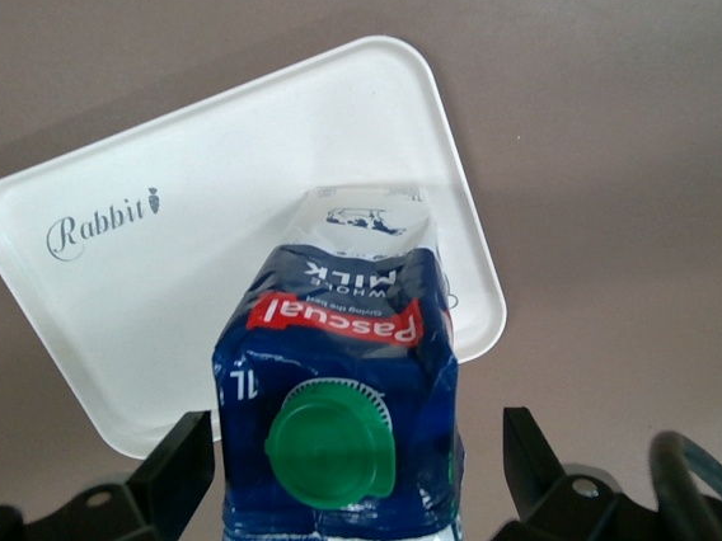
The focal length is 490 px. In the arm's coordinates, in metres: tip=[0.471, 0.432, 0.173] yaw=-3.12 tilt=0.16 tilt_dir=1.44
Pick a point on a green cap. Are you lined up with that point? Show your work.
Green cap: pixel (331, 447)
Where the gripper would land: (358, 417)
Error right in the image ≈ -0.004 m
Error up in the image ≈ 0.018 m (measured parallel to the ground, though from here the point appears below the landing spot)
Image right, in the arm's axes = (cos(yaw), sin(yaw)) = (cos(-3.12), sin(-3.12)) = (-1.000, -0.022)
Image up, in the arm's axes = (-sin(yaw), cos(yaw)) = (0.022, -1.000)
Move = error right × image right + error up × image up = -0.004 × (-1.000, -0.022) + 0.018 × (0.022, -1.000) = (0.004, -0.018) m
New position = tip + move = (0.471, 0.432) + (0.004, -0.018) = (0.475, 0.414) m
Length of the move = √(0.004² + (-0.018)²) = 0.018 m
Lined up (within 0.02 m)? 0.018 < 0.02, so yes
